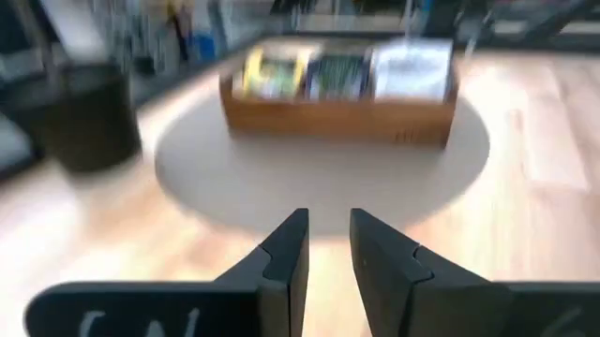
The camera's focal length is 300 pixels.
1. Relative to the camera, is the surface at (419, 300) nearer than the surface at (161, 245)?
Yes
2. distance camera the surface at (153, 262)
21.9 centimetres
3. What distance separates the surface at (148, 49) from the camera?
267.5 centimetres
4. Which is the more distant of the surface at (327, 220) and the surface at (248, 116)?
The surface at (248, 116)
